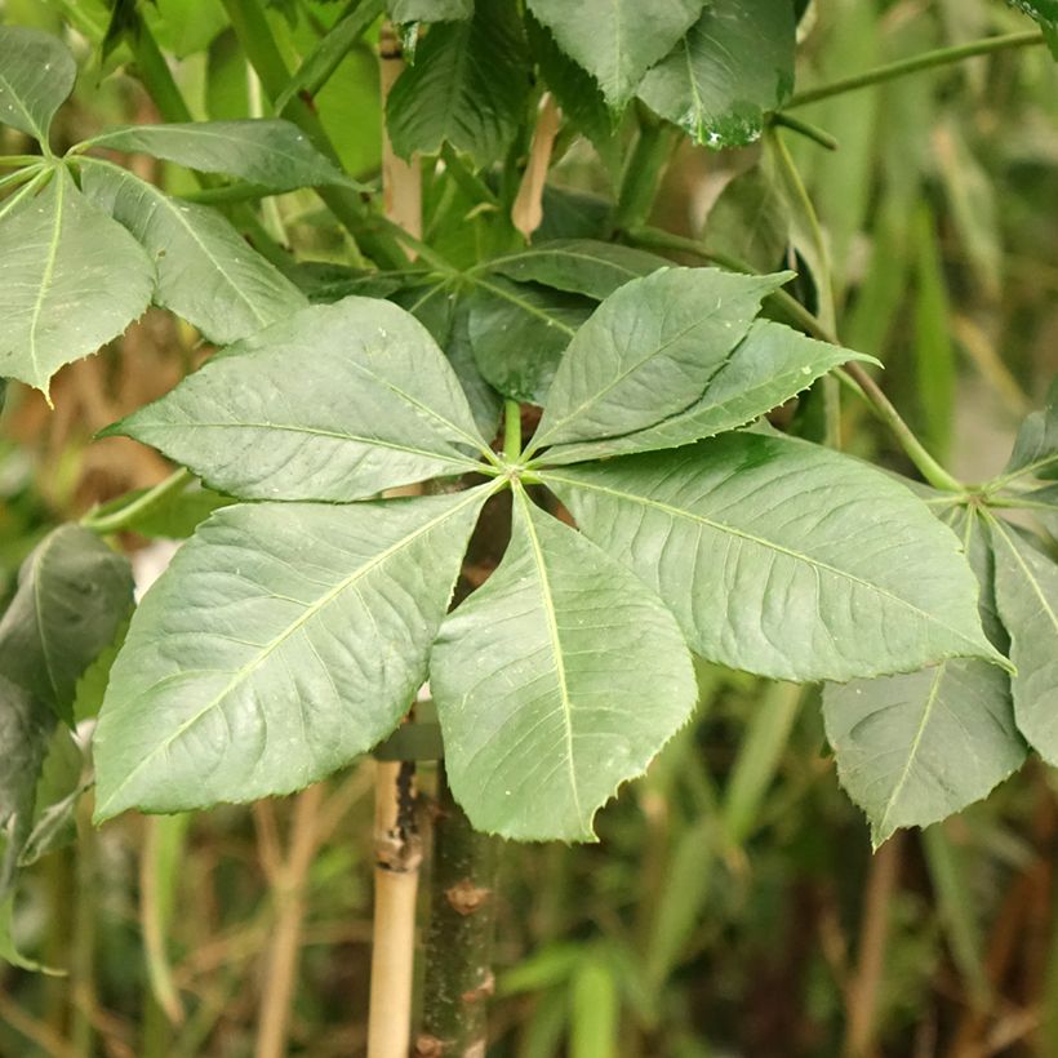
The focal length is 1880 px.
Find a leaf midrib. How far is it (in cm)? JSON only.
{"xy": [760, 543], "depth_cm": 47.6}
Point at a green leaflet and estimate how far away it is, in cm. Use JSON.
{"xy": [783, 558], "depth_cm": 47.3}
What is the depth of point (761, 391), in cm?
48.0
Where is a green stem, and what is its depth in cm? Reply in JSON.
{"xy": [825, 336], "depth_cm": 59.6}
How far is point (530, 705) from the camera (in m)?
0.455
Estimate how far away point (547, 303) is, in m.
0.559
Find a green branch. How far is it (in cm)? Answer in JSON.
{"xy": [915, 66], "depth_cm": 62.6}
